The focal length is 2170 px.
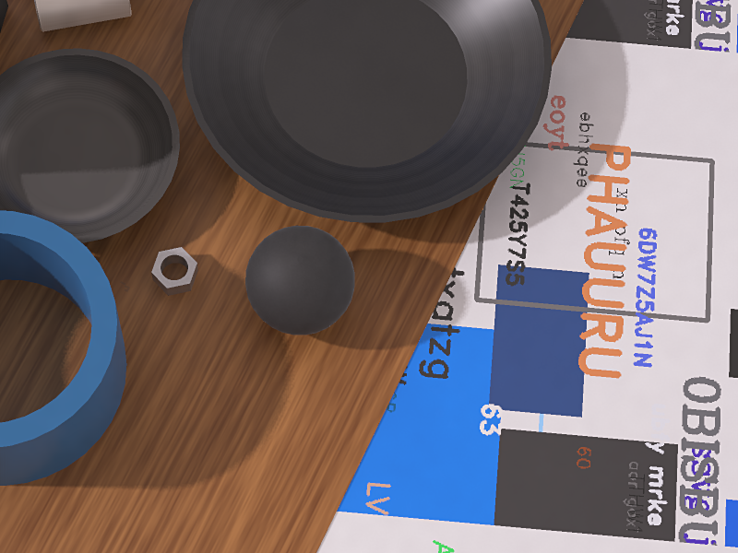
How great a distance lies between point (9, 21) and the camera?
90.7 cm

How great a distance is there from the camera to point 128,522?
829mm

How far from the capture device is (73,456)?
0.832 metres

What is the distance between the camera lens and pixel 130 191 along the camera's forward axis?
87.5 cm

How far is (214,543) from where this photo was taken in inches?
32.55

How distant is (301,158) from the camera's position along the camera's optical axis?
880 mm

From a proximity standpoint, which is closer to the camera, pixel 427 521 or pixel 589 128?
pixel 427 521

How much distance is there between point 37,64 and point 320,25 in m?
0.119

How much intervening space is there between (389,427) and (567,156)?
0.139m

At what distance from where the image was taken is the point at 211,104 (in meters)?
0.874

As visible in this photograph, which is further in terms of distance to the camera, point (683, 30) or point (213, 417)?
point (683, 30)

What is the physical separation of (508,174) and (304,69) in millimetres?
95

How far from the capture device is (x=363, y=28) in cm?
90.7

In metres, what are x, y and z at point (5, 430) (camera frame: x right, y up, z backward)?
(-0.133, -0.056, -0.791)

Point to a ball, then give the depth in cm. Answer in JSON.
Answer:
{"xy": [300, 280], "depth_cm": 82.3}

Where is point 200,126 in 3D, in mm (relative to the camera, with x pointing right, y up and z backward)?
(-67, 60, -866)

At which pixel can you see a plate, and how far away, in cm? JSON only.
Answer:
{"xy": [367, 98], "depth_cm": 89.5}

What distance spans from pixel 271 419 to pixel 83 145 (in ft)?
0.458
